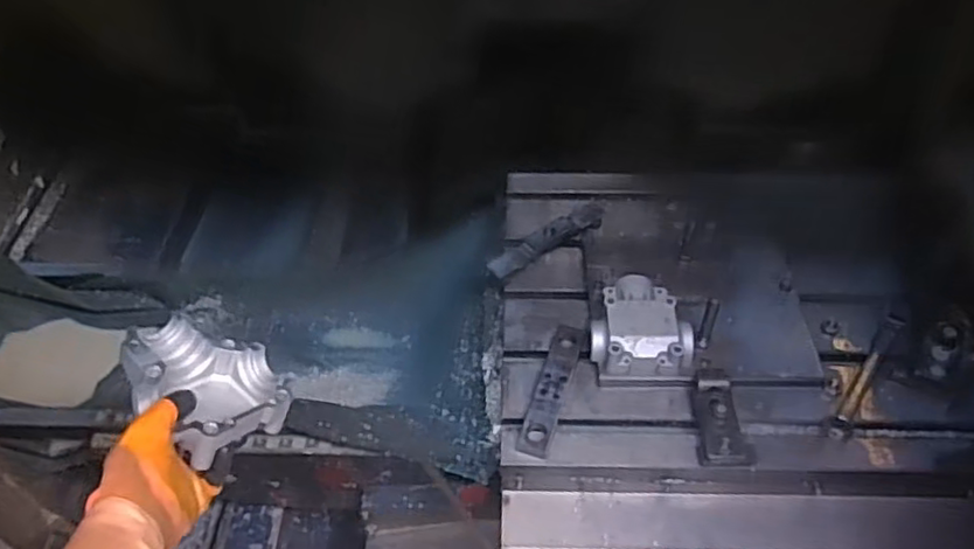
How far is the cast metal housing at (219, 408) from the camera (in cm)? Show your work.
Edge pixels: (131, 330), (244, 439)
Real span ≈ 14.7 cm
Span in pixels = √((244 − 131)² + (439 − 330)²) = 157 px
Focal length ≈ 740 px
Depth = focal length × real span / span in pixels = 740 × 14.7 / 157 = 69.3 cm
